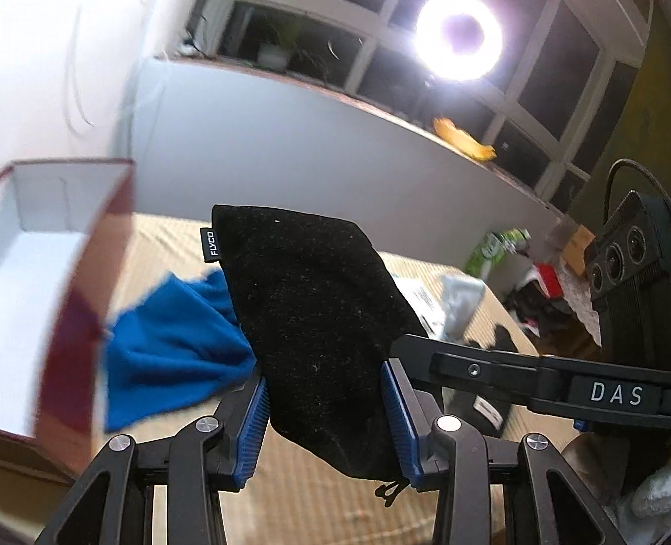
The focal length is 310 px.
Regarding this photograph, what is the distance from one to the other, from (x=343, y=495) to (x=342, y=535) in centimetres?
3.4

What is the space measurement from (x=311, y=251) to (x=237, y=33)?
1.394 meters

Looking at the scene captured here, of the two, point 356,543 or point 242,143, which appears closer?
point 356,543

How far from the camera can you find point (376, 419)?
0.348 feet

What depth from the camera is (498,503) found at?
7.21 inches

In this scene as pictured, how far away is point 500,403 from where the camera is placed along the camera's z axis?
0.277 metres

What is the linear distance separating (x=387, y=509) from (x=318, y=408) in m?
0.164

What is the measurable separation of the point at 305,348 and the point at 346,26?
4.840 feet

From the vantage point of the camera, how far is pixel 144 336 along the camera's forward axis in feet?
0.683

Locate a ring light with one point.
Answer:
(459, 36)

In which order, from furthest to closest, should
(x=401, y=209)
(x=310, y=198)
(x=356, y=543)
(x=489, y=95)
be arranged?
(x=489, y=95) > (x=401, y=209) > (x=310, y=198) > (x=356, y=543)

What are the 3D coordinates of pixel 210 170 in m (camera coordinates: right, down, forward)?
(-0.297, -0.246, 0.658)

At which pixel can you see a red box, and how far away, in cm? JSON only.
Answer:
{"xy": [88, 305], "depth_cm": 15.8}

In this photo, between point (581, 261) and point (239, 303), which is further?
point (581, 261)

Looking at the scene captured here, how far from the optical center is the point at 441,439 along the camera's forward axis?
69 millimetres

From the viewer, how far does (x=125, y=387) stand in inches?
6.93

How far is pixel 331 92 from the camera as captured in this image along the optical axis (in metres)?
0.641

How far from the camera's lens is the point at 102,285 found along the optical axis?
0.193 m

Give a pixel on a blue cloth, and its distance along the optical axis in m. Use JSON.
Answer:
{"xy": [172, 345], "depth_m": 0.220}

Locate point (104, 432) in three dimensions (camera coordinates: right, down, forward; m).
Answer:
(-0.165, 0.112, 0.147)

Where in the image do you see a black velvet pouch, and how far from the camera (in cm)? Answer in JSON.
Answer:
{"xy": [316, 325], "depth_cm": 12.7}
